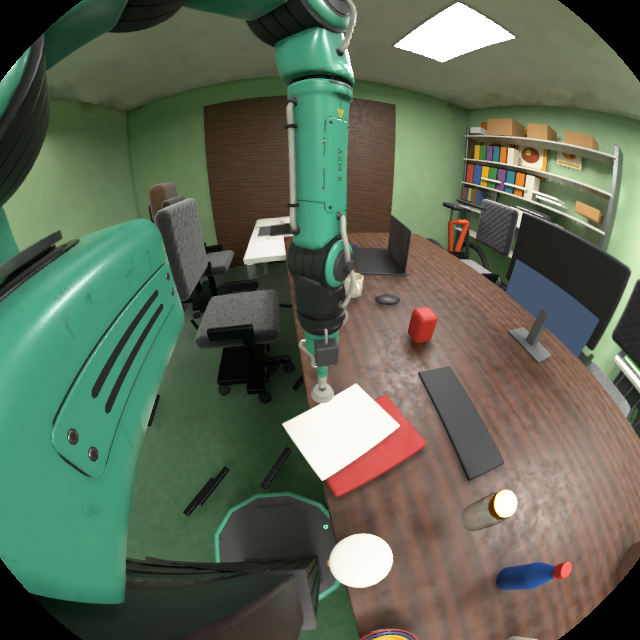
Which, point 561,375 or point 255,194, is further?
point 255,194

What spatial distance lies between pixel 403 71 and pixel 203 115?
8.373 ft

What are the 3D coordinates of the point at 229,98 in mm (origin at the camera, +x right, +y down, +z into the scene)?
(-1158, -2835, 1987)

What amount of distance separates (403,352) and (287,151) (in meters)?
2.985

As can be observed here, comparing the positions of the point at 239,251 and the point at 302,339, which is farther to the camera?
the point at 239,251

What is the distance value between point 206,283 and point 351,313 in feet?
7.711

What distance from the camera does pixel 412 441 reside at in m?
0.508

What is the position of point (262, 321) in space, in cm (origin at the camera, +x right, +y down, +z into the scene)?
(-32.3, 0.8, 132.4)

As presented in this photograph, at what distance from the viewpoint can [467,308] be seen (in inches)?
40.73

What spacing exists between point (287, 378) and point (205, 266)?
96.0 cm

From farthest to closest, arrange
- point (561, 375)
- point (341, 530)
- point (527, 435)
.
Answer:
1. point (561, 375)
2. point (527, 435)
3. point (341, 530)

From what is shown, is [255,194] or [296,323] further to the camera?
[255,194]

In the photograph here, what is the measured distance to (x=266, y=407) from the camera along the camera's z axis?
4.891 ft

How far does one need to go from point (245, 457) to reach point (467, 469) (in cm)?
117.7

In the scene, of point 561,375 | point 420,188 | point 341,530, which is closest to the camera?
point 341,530

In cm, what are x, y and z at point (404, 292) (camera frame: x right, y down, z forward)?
(42.5, -13.8, 115.4)

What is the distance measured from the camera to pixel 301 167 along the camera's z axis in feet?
0.696

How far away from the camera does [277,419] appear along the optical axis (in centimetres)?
141.7

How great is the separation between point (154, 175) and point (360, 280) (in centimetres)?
332.5

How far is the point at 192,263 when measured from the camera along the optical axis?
44.61 inches

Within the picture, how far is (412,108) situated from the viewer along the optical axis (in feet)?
7.705

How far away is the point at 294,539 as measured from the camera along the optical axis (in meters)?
0.661

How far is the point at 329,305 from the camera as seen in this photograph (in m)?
0.297
